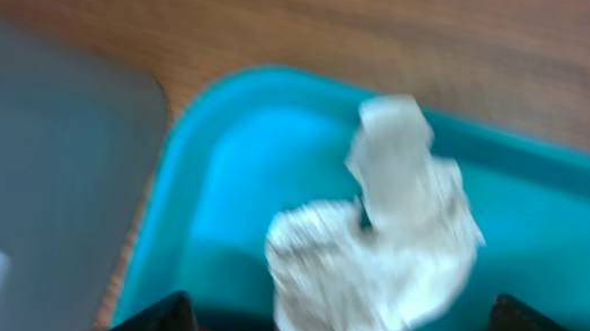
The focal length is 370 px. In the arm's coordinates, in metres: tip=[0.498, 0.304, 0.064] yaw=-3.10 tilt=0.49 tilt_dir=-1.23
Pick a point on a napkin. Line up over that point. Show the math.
Napkin: at (371, 247)
Where the gripper would land: (355, 280)
Gap right in the image ≈ 0.005 m
Gap up in the image ≈ 0.012 m
Image right, in the arm's axes = (cos(yaw), sin(yaw)) = (cos(-3.10), sin(-3.10)) = (-0.999, -0.042)
Image up, in the arm's axes = (-sin(yaw), cos(yaw)) = (0.042, -0.999)
Move = gap right × image right + gap up × image up = 0.005 × (-0.999, -0.042) + 0.012 × (0.042, -0.999) = (-0.004, -0.012) m
Target = tip + move = (0.498, 0.304) + (-0.004, -0.012) = (0.494, 0.292) m
Distance to move = √((-0.004)² + (-0.012)²) = 0.013 m
Lined up before the move (within 0.02 m)? 0.013 < 0.02, so yes
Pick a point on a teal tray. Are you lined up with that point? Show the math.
Teal tray: at (242, 167)
Where the gripper would land: (355, 280)
Gap right in the image ≈ -0.057 m
Gap up in the image ≈ 0.042 m
Image right, in the arm's axes = (cos(yaw), sin(yaw)) = (cos(-3.10), sin(-3.10)) = (-0.999, -0.042)
Image up, in the arm's axes = (-sin(yaw), cos(yaw)) = (0.042, -0.999)
Move = gap right × image right + gap up × image up = -0.057 × (-0.999, -0.042) + 0.042 × (0.042, -0.999) = (0.059, -0.040) m
Target = tip + move = (0.498, 0.304) + (0.059, -0.040) = (0.557, 0.264) m
Distance to move = √(0.059² + (-0.040)²) = 0.071 m
Lined up (within 0.02 m)? 0.071 ≥ 0.02, so no
